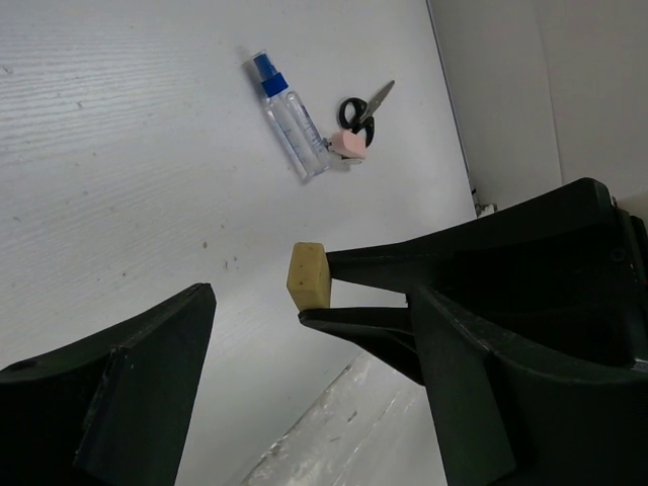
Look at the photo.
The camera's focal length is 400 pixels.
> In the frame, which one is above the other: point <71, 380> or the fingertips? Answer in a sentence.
In the frame, the fingertips are above point <71, 380>.
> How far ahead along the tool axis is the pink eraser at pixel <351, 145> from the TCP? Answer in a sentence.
In the gripper's forward direction, the gap from the tips to the pink eraser at pixel <351, 145> measures 28.3 cm.
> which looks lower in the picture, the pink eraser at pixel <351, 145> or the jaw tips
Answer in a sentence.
The jaw tips are lower in the picture.
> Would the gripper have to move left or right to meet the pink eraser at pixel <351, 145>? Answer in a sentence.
Aligning the TCP with the pink eraser at pixel <351, 145> requires a shift to the right.
